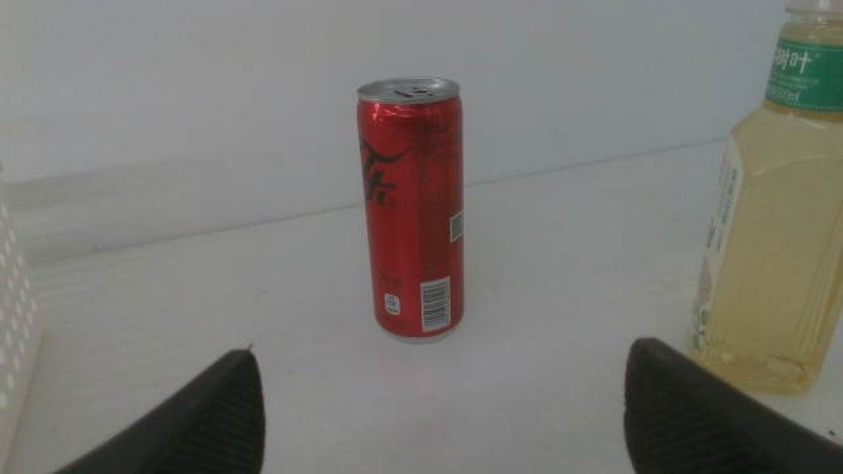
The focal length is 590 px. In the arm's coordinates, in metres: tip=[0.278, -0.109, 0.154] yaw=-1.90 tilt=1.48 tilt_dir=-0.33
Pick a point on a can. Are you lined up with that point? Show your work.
Can: pixel (411, 210)
Where the gripper would land if lowered vertically: below the picture
Gap right in the picture ≈ -0.009 m
Gap up in the picture ≈ 0.187 m
Picture right, in the arm's axes = (cos(yaw), sin(yaw)) = (cos(-1.90), sin(-1.90)) = (-0.323, -0.946)
Picture up, in the arm's axes = (-sin(yaw), cos(yaw)) = (0.946, -0.323)
Move = gap right × picture right + gap up × picture up = -0.009 × (-0.323, -0.946) + 0.187 × (0.946, -0.323) = (0.180, -0.052) m
New position = tip + move = (0.278, -0.109) + (0.180, -0.052) = (0.458, -0.161) m
Distance to move = √(0.180² + (-0.052)²) = 0.187 m
Lined up (within 0.02 m)? 0.187 ≥ 0.02, so no
